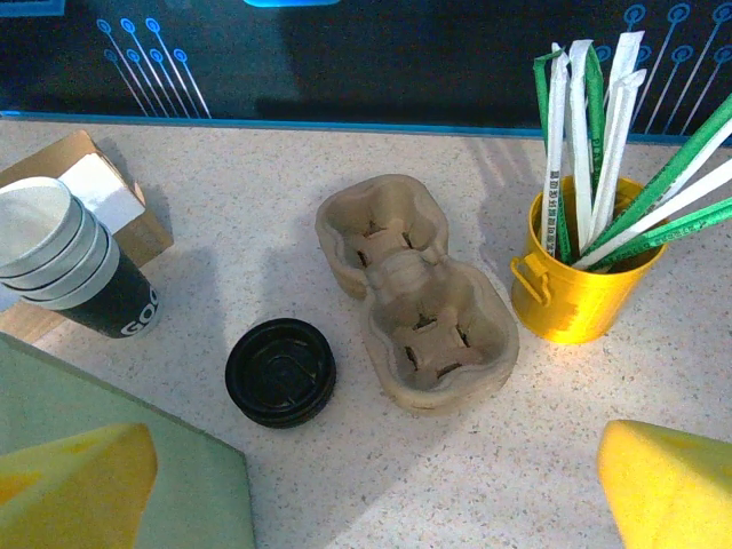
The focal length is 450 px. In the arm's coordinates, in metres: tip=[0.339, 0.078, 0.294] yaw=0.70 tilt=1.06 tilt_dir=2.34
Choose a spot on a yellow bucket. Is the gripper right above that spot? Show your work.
Yellow bucket: pixel (565, 303)
Where the gripper would land: (423, 542)
Offset right in the picture ≈ 0.119 m
Offset up in the picture ≈ 0.149 m
Picture right, in the arm's axes = (cos(yaw), sin(yaw)) = (cos(0.70), sin(0.70)) = (0.765, 0.644)
Picture up, in the arm's axes = (-sin(yaw), cos(yaw)) = (-0.644, 0.765)
Move = offset right × picture right + offset up × picture up = 0.119 × (0.765, 0.644) + 0.149 × (-0.644, 0.765) = (-0.005, 0.191) m
New position = tip + move = (0.339, 0.078) + (-0.005, 0.191) = (0.334, 0.269) m
Distance to move = √((-0.005)² + 0.191²) = 0.191 m
Lined up (within 0.02 m)? 0.191 ≥ 0.02, so no
